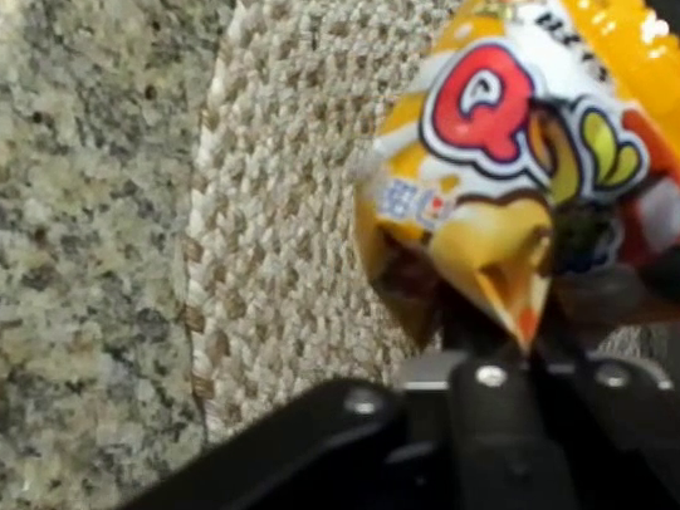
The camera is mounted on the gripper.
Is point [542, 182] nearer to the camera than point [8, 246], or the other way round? point [542, 182]
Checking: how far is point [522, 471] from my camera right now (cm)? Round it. 10 cm
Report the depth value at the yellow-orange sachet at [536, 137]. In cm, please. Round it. 14 cm
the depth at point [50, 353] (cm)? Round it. 24 cm
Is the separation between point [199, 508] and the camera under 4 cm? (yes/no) no
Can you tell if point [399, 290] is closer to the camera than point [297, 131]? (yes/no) yes
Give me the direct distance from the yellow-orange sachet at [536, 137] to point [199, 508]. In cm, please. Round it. 8 cm
